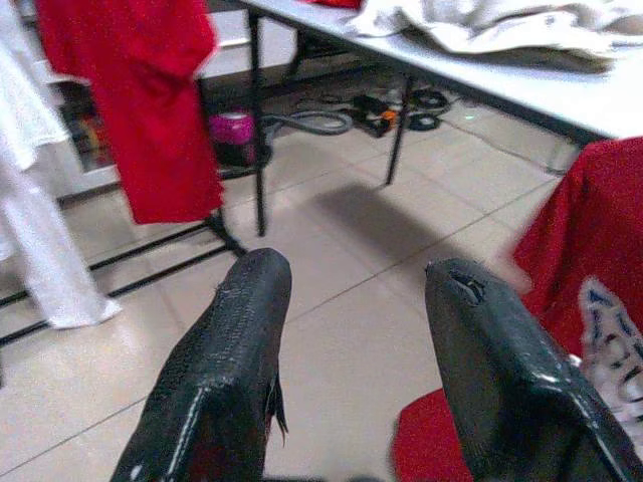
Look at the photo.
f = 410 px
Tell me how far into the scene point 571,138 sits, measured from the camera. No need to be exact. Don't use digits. forty-two centimetres
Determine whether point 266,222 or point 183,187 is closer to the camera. point 183,187
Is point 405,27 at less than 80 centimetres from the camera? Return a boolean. true
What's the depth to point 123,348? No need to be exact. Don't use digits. ninety-six centimetres
